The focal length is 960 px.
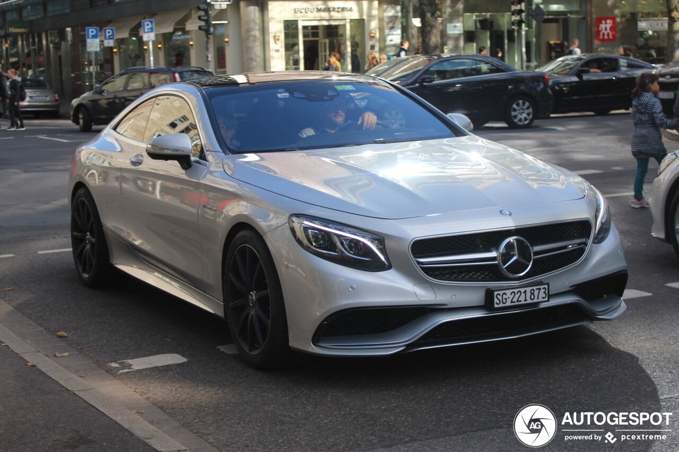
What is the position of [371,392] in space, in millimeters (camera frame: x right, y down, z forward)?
(157, 815, 4719)

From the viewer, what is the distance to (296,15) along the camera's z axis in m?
41.4

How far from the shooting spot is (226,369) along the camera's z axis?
5.21 m

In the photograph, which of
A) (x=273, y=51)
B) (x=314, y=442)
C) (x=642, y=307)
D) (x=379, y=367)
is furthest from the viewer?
(x=273, y=51)

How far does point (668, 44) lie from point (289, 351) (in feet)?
107

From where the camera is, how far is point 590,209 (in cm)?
510

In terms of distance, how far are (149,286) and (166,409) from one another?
10.1 ft

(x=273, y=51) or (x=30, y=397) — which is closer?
(x=30, y=397)

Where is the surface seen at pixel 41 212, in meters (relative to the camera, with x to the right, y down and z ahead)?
(-3.65, -0.17, 11.83)

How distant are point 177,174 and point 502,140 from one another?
45.3ft

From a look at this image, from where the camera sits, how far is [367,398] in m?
4.64

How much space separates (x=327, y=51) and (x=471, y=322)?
37894 mm

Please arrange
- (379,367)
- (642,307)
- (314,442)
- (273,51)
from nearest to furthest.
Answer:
(314,442), (379,367), (642,307), (273,51)

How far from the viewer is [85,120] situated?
26078 mm

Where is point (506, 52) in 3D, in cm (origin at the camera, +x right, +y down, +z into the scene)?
(746, -776, 4312)

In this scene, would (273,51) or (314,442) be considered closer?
(314,442)

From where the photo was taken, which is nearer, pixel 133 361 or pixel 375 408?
pixel 375 408

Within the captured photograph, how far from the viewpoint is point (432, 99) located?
2166 cm

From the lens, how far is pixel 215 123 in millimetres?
5926

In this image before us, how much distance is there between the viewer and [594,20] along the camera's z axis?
4397 cm

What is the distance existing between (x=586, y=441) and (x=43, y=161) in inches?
609

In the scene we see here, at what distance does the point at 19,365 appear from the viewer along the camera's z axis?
17.5 ft

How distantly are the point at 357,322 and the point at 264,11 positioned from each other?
37.9m
